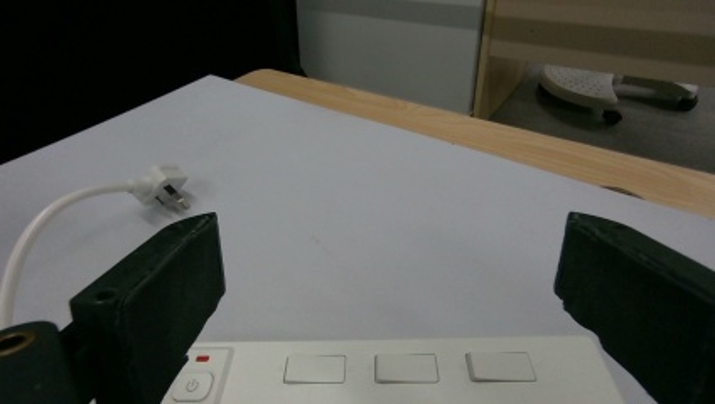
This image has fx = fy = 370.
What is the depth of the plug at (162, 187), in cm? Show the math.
True span ≈ 3.9 cm
Endpoints: (134, 187), (181, 187)
Apparent span = 181 - 134 = 47 px
Depth = focal length * true span / apparent span = 370 * 3.9 / 47 = 30.7 cm
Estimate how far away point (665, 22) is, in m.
1.03
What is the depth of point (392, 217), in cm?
29.0
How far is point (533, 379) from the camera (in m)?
0.17
